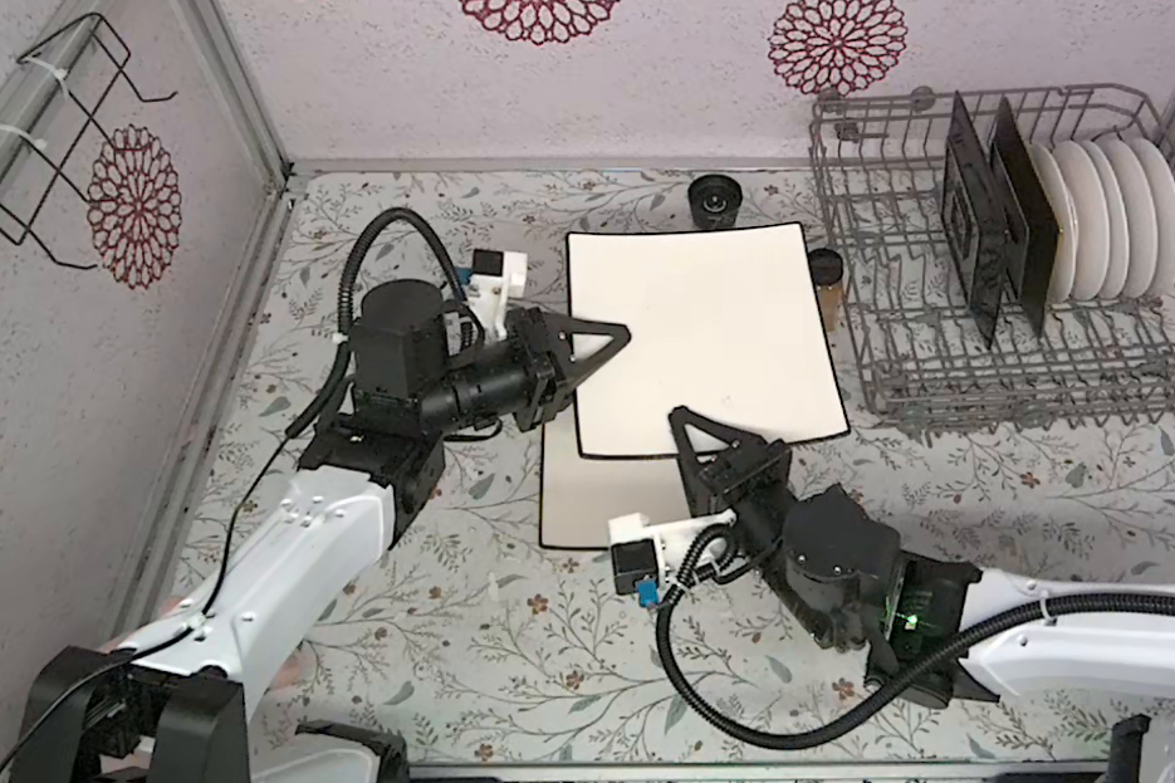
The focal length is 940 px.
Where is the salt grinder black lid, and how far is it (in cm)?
(708, 190), 104.4 cm
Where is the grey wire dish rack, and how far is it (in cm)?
(1042, 258), 95.0 cm
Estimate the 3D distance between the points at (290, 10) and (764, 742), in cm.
92.6
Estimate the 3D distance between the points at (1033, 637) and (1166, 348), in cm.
62.5
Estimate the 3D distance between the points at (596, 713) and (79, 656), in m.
0.479
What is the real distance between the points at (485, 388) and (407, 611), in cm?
30.1
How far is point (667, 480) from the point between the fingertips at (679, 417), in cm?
5.3
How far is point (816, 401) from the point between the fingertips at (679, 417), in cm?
11.0
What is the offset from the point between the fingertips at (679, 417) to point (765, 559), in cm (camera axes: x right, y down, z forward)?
6.0, 8.1, -10.2
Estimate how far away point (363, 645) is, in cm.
84.7
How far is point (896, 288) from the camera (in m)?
1.099
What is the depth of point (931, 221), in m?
1.169
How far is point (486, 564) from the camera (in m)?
0.898
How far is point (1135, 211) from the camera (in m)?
0.989
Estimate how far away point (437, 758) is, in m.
0.790
